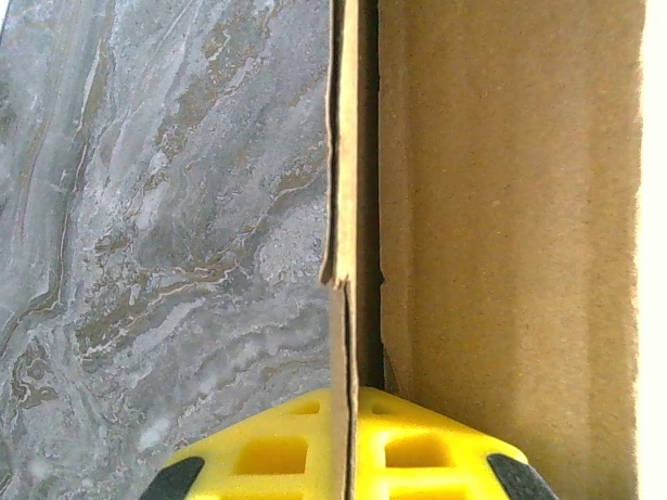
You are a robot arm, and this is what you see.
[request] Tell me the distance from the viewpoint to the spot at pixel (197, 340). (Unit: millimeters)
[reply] Looks like 282 millimeters.
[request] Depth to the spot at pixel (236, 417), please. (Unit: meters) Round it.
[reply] Approximately 0.27 meters.
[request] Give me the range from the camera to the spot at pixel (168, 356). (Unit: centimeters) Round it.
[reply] Close to 29 centimeters.
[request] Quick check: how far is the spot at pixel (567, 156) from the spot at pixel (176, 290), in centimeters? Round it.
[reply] I'd say 27 centimeters.
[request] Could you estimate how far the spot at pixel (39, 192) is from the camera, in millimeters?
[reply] Approximately 333 millimeters.
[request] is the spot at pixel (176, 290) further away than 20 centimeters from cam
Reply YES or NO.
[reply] YES
